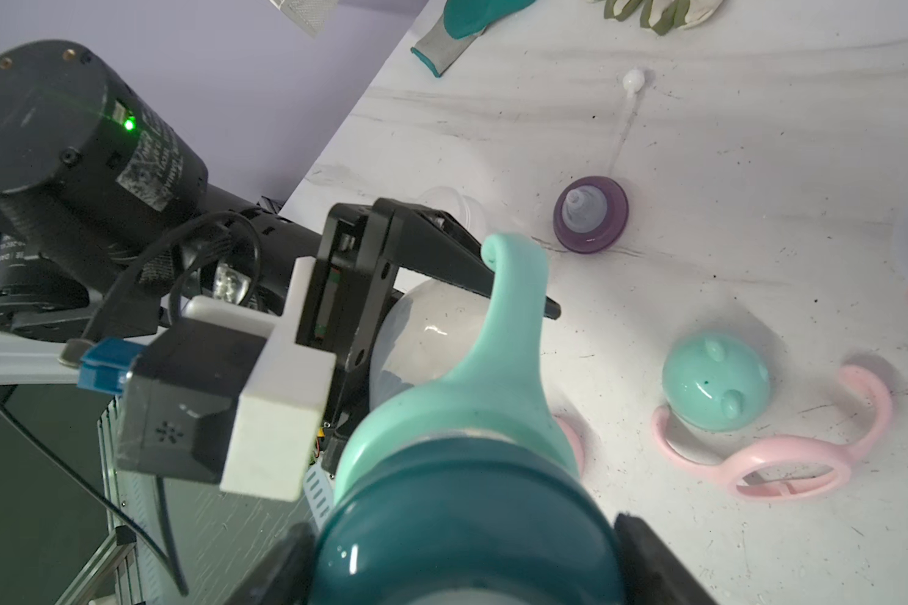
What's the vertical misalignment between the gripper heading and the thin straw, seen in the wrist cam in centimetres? 7.5cm up.
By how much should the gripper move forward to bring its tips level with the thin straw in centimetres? 36.8cm.
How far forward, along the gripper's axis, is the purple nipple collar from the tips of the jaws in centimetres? 29.4cm.
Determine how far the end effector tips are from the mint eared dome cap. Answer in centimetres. 24.2cm.
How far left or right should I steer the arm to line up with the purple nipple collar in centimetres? 11.1cm to the right.
